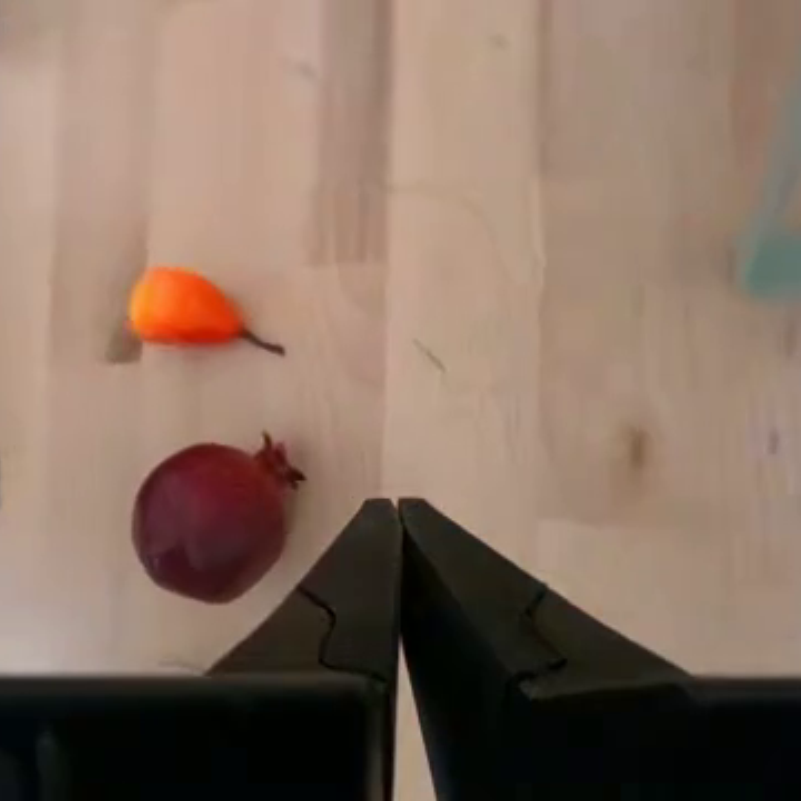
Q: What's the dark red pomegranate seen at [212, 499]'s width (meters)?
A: 0.043 meters
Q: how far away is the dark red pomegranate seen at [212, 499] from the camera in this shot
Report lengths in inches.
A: 7.8 inches
